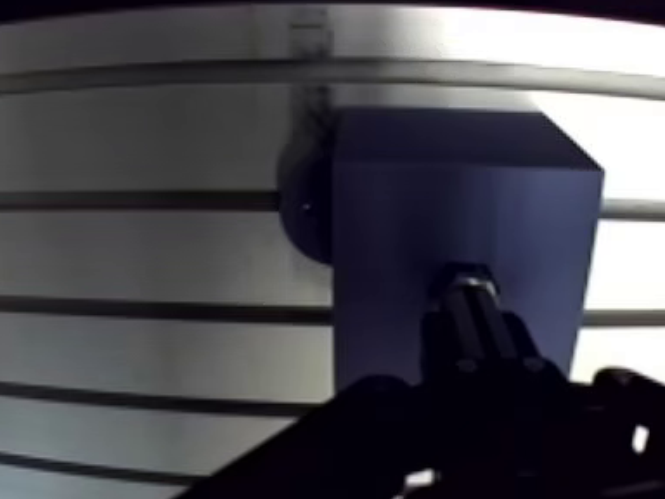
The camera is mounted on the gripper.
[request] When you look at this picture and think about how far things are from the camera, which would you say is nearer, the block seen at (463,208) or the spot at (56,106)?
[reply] The block seen at (463,208) is nearer the lens.
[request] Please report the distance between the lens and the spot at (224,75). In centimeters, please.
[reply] Depth: 23.9 cm.
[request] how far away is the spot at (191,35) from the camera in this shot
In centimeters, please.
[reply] Somewhere near 22.7 cm.
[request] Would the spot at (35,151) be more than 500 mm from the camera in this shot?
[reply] no
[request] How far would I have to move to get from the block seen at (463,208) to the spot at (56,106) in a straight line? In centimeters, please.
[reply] 16.4 cm
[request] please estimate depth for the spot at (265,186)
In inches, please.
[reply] That's 9.8 in.
